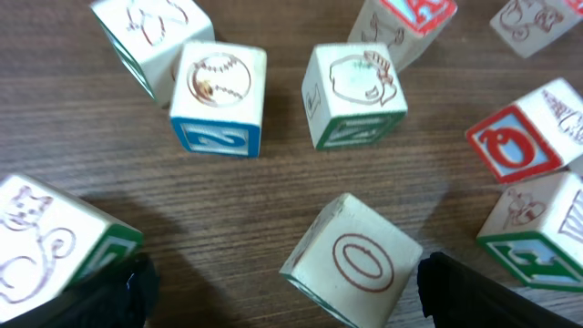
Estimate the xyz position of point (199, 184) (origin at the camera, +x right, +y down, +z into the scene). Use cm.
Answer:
(-3.8, 0.8, 12.2)

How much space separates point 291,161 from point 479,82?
12.1cm

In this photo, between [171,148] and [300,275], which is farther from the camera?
[171,148]

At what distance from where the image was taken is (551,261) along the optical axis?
0.105m

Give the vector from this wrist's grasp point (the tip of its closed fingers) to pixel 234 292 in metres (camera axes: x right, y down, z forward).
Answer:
(-0.021, 0.014, 0.015)

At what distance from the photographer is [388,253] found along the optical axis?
0.094 metres

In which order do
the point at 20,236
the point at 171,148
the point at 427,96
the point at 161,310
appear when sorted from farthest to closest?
the point at 427,96 → the point at 171,148 → the point at 161,310 → the point at 20,236

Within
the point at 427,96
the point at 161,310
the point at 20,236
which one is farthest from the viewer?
the point at 427,96

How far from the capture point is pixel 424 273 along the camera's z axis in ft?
0.321

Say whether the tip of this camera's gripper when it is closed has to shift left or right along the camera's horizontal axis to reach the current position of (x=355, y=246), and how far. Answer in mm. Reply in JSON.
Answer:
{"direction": "right", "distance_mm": 21}

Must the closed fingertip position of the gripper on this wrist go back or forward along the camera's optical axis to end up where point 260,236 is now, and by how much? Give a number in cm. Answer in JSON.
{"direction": "forward", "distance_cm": 2.3}

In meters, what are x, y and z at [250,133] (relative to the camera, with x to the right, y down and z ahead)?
(-0.015, -0.011, 0.107)

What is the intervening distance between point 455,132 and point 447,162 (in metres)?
0.019

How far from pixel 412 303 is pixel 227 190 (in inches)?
3.47

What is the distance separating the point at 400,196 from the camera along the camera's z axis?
13.4cm

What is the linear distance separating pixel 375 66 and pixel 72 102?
0.129 metres

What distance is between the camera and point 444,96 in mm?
159

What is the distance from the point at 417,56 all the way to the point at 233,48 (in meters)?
0.097

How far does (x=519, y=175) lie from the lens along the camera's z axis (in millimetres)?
130

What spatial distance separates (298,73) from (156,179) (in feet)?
0.275

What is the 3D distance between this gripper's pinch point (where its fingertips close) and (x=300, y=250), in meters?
0.010

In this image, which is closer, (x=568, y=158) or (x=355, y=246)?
(x=355, y=246)

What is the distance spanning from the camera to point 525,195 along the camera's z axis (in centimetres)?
12.2

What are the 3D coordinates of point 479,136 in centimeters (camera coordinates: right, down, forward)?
(9.0, -1.4, 14.1)

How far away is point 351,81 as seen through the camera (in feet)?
0.378

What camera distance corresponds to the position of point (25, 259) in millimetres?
78

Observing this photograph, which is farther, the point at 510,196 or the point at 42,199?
the point at 510,196
